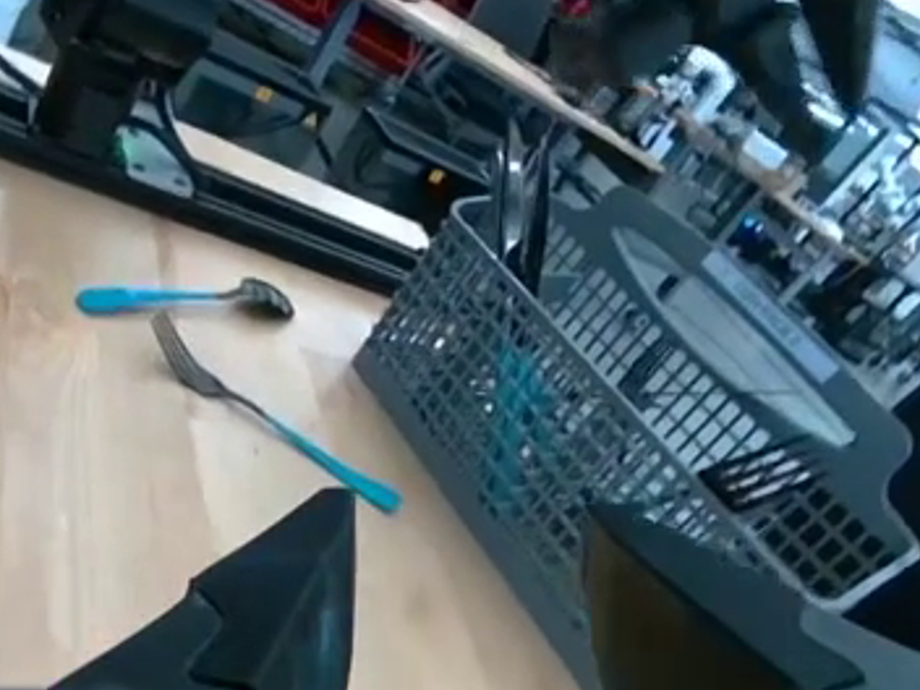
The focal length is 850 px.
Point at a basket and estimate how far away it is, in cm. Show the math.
Pixel: (571, 395)
Edges: (477, 534), (784, 312)
Size in the image = √((784 - 477)² + (534 - 312)²) = 379 px
Physical size ≈ 21.6 cm
Distance from the camera = focal length · physical size / size in the image = 850 · 21.6 / 379 = 48.4 cm
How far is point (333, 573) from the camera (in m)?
0.089
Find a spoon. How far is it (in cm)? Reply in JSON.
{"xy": [262, 301], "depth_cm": 57.6}
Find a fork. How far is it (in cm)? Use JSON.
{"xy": [199, 380], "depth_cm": 47.3}
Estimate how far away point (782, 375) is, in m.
0.469
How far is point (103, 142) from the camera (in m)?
0.564
